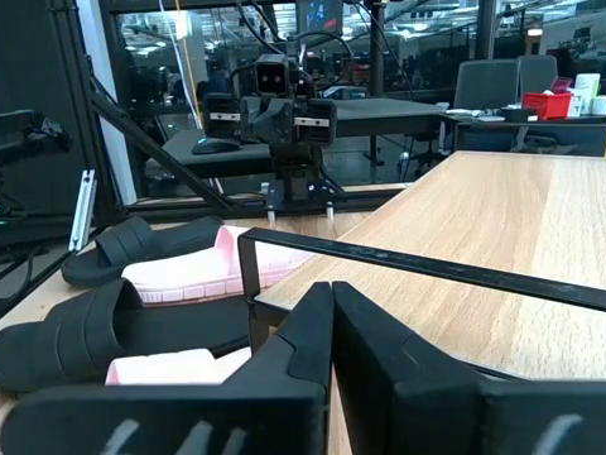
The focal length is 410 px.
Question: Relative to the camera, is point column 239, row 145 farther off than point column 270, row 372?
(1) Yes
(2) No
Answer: (1)

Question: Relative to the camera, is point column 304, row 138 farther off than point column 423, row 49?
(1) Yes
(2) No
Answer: (2)

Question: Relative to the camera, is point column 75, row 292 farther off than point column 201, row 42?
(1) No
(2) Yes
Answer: (1)

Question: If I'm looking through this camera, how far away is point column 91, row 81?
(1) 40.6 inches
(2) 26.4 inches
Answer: (2)

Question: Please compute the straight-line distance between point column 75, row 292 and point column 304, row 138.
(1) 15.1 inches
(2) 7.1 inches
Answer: (1)

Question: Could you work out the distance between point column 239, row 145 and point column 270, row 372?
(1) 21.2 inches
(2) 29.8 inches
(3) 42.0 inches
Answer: (3)

